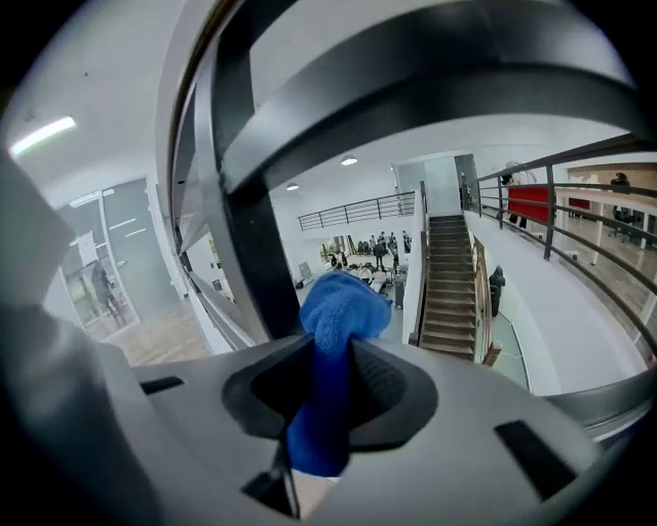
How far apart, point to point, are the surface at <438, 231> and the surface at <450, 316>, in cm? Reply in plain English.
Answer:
The straight-line distance between the surface at <438, 231> and the surface at <450, 316> is 264.6 centimeters.
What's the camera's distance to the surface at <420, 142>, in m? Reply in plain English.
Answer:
The z-distance from the camera to the surface at <420, 142> is 4.000 meters.
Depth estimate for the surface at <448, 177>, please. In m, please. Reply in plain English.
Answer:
Looking through the camera, the surface at <448, 177> is about 5.134 meters away.
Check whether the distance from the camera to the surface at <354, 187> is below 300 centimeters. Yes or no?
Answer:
No.
